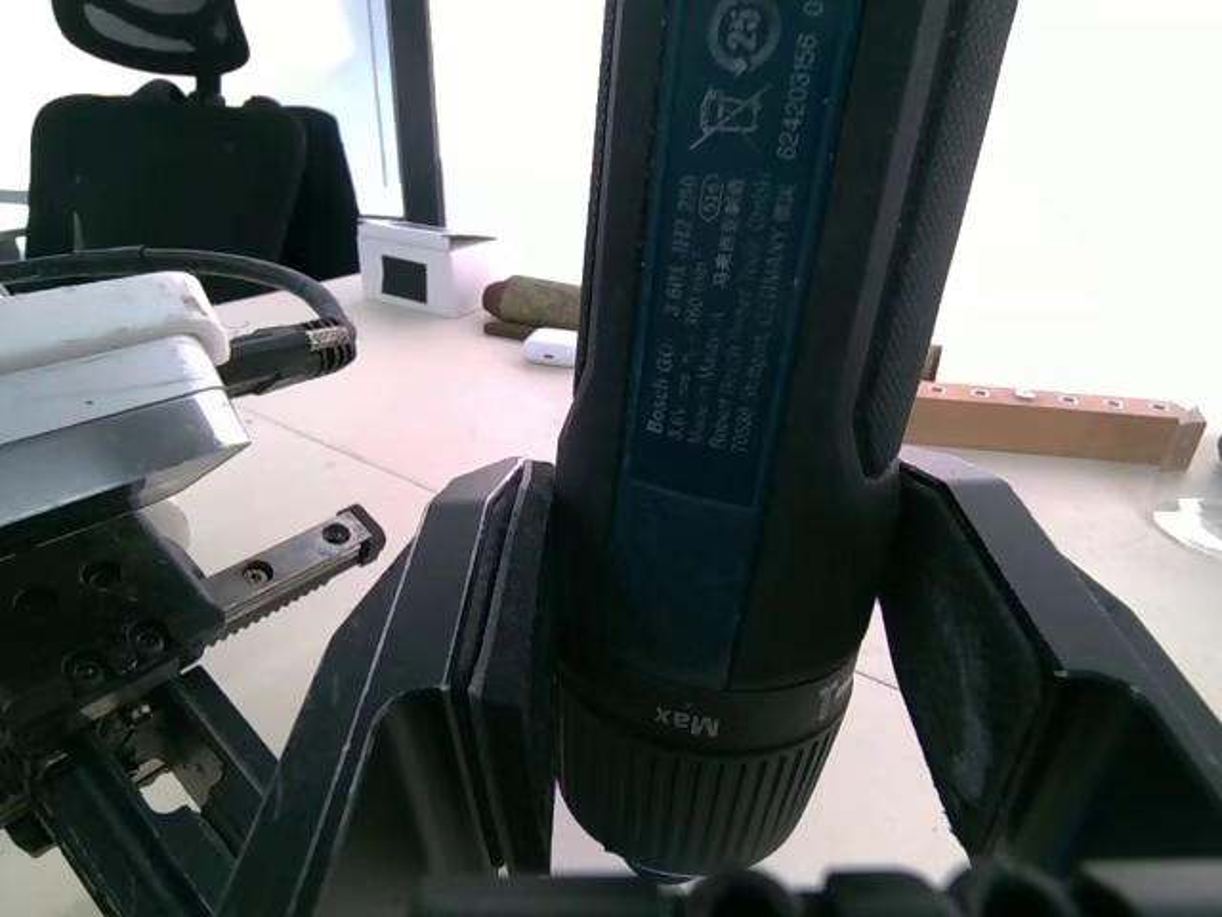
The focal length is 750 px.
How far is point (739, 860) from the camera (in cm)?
9.6
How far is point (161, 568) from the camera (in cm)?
13.0
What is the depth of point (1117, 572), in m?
0.349
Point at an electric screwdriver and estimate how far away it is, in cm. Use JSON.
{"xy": [787, 144], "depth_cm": 6.1}
